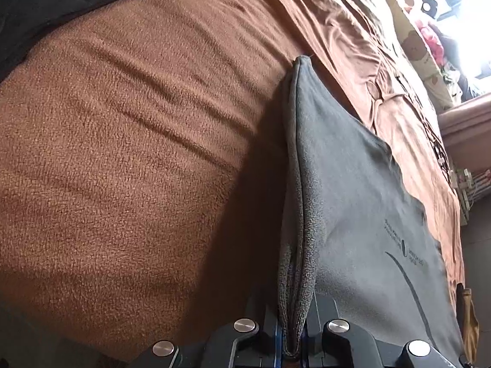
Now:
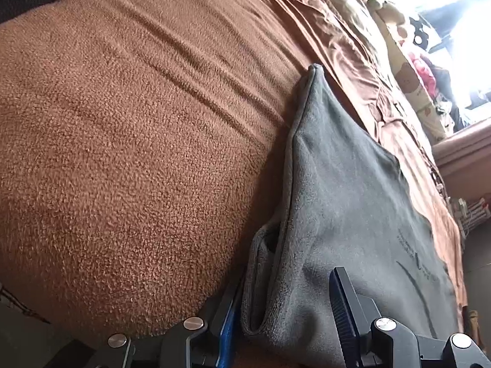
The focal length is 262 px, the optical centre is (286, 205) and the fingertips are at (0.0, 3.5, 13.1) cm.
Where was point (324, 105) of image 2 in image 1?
[311, 102]
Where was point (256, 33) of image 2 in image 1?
[236, 34]
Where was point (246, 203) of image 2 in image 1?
[217, 233]
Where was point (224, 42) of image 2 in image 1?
[199, 57]
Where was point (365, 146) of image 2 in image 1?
[353, 138]
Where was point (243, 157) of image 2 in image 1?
[215, 188]
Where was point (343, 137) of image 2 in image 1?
[331, 133]
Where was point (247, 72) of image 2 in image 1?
[223, 87]
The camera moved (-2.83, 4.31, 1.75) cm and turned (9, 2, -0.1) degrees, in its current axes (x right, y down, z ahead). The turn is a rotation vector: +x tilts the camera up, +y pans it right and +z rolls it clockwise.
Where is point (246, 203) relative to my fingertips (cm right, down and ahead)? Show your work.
Match in image 1: (217, 233)
Lens distortion: small
Without the rotation = (217, 233) rotated by (-9, -2, 0.1) degrees = (205, 276)
Disparity in y = 276 - 203 = 73 px
Pixels from centre = 276 - 205 = 71 px
Depth = (focal length · move down - pixels from centre · move ahead) / disparity = (262 · 4.31 - 71 · 1.75) / 73 = (1129.22 - 124.25) / 73 = 1004.97 / 73 = 13.8 cm
Right of the camera = (x - centre x) · depth / focal length = (246 - 286) · 13.8 / 262 = -2.1 cm
Down from the camera = (y - centre y) · depth / focal length = (203 - 205) · 13.8 / 262 = -0.1 cm
From the fingertips = (right, down, depth) - fingertips = (-2.1, -0.1, 13.8) - (0.0, 3.5, 13.1) = (-2.1, -3.6, 0.7) cm
Would closing now pinch that exact spot? no
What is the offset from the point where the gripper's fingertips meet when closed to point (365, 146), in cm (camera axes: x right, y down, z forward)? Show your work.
Match in image 1: (353, 138)
Lens distortion: small
Without the rotation = (353, 138) rotated by (-9, -2, 0.1) degrees = (342, 181)
Disparity in y = 181 - 146 = 35 px
Pixels from centre = 181 - 205 = -24 px
Depth = (focal length · move down - pixels from centre · move ahead) / disparity = (262 · 4.31 - (-24) · 1.75) / 35 = (1129.22 - (-42)) / 35 = 1171.22 / 35 = 33.5 cm
Right of the camera ≈ 10.6 cm
Down from the camera ≈ -7.9 cm
From the fingertips = (right, down, depth) - fingertips = (10.6, -7.9, 33.5) - (0.0, 3.5, 13.1) = (10.6, -11.4, 20.4) cm
Would closing now pinch that exact spot? no
